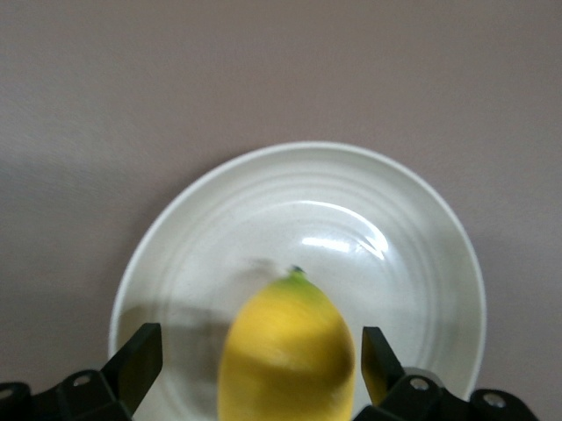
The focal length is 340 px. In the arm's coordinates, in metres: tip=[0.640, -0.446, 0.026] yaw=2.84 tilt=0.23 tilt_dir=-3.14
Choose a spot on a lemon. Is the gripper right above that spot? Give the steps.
Lemon: pixel (289, 355)
Where the gripper would land: (262, 342)
Gap right in the picture ~ 0.005 m
Gap up in the picture ~ 0.007 m, ignoring height (the point only appears below the landing spot because of the viewpoint)
Picture right, in the arm's axes = (cos(yaw), sin(yaw)) = (cos(2.84), sin(2.84)) = (-0.955, 0.297)
Picture up, in the arm's axes = (-sin(yaw), cos(yaw)) = (-0.297, -0.955)
Move = gap right * picture right + gap up * picture up = 0.005 * (-0.955, 0.297) + 0.007 * (-0.297, -0.955) = (-0.007, -0.005) m
Goal = tip + move = (0.640, -0.446) + (-0.007, -0.005) = (0.633, -0.451) m
Distance to move = sqrt((-0.007)**2 + (-0.005)**2) = 0.009 m
Lined up (within 0.02 m)? 0.009 < 0.02, so yes
